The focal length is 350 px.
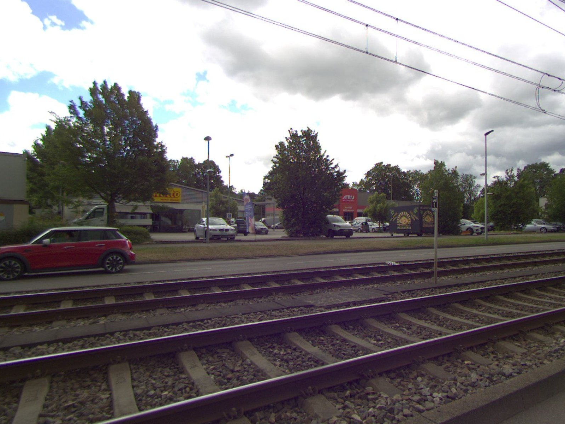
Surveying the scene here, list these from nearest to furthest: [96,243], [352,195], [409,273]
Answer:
[409,273] → [96,243] → [352,195]

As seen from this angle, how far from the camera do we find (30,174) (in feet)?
107

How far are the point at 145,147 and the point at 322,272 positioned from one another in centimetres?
1436

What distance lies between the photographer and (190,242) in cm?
1746

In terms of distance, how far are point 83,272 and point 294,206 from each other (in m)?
16.6

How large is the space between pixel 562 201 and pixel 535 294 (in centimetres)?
5571

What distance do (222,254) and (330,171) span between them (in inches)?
464

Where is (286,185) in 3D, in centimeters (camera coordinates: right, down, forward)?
(34, -191, 2581)

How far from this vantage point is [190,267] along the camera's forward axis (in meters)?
11.0

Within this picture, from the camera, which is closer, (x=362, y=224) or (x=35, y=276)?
(x=35, y=276)

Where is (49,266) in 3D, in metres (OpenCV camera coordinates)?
(-6.73, 1.52, 10.23)

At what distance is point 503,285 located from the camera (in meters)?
6.93

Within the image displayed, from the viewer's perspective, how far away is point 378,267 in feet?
32.9

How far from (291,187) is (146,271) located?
15670 mm

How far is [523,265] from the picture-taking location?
9985 mm

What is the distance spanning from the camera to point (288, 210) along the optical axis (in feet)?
86.7

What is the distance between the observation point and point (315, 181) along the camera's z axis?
25.8m

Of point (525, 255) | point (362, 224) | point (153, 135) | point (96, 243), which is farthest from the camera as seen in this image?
point (362, 224)

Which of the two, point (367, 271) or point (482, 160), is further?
point (482, 160)

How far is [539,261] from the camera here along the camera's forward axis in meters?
10.8

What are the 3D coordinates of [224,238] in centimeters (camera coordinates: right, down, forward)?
(-356, 154, 2129)

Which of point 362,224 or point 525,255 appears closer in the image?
point 525,255

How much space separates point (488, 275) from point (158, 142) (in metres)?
19.4
